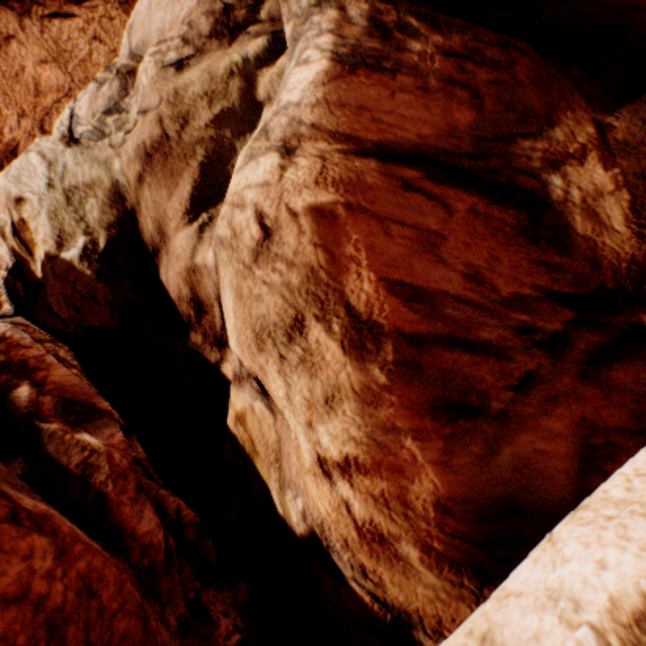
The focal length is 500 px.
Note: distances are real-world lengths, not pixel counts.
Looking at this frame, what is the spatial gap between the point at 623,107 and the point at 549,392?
395 cm

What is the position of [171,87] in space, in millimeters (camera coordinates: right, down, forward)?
(-2573, -3983, 8280)

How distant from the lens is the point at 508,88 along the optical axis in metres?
6.71

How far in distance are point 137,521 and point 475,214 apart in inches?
188

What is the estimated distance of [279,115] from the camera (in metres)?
5.75

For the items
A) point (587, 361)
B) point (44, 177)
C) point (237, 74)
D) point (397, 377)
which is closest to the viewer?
point (397, 377)

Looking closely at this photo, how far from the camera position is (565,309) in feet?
18.3

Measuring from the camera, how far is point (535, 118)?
264 inches

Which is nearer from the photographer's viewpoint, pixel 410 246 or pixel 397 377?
pixel 397 377

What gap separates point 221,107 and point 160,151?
3.95 ft

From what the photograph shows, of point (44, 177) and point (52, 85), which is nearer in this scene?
point (44, 177)

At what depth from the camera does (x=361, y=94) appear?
609cm

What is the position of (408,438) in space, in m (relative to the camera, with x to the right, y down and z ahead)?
(0.77, 1.07, 4.74)

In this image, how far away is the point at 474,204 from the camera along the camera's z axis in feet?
19.5

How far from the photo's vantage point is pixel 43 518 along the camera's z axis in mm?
2870

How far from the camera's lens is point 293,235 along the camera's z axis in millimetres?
4848

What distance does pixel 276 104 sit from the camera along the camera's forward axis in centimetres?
612

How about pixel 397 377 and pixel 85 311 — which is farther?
pixel 85 311

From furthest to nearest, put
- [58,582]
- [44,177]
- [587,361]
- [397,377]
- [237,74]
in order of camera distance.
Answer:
[44,177] > [237,74] > [587,361] > [397,377] > [58,582]

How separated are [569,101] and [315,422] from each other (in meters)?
5.24

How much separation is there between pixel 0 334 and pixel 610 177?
723 centimetres

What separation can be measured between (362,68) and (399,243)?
2.72 m

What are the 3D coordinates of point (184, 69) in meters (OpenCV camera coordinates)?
(-2.51, -4.55, 8.83)
